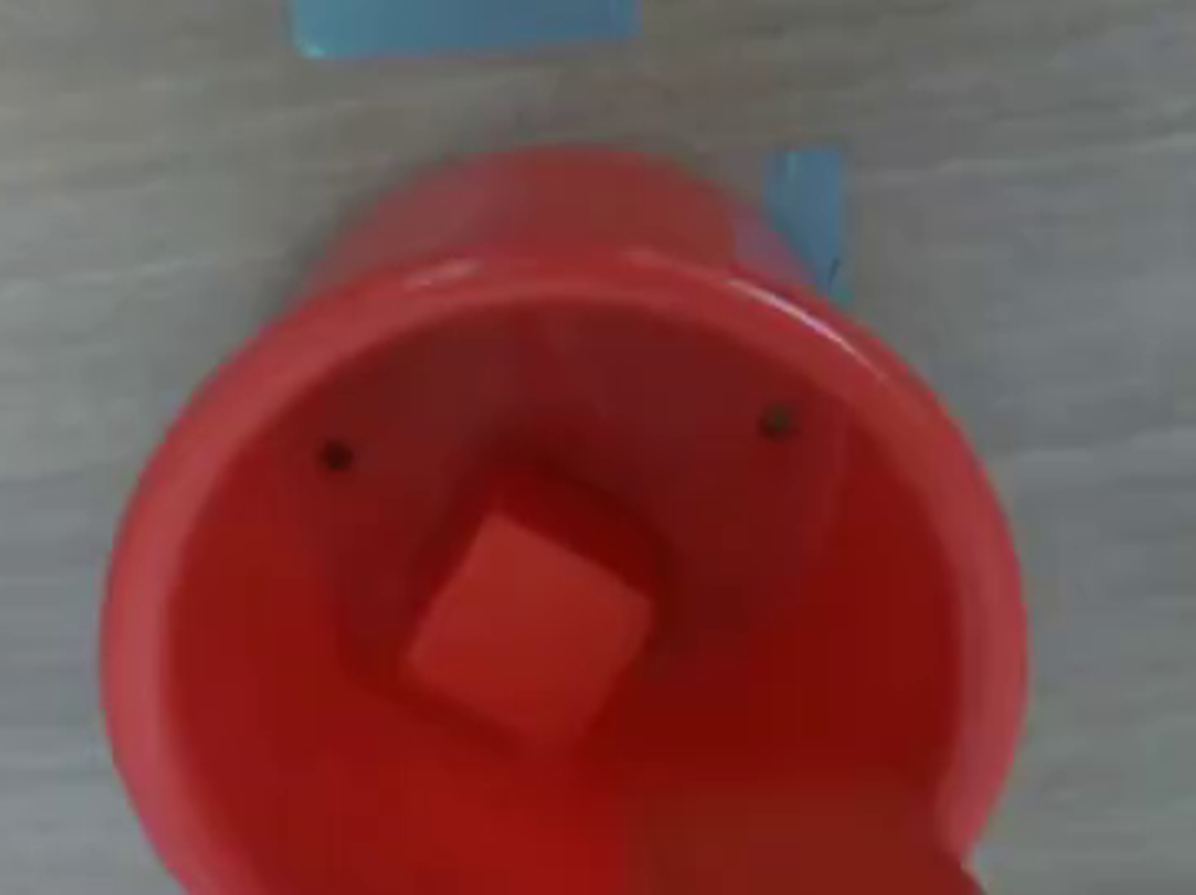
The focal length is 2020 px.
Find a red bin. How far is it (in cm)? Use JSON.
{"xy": [250, 694], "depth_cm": 23.8}
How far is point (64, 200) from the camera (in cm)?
26.7
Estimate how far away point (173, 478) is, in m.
0.195
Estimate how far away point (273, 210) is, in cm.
26.7
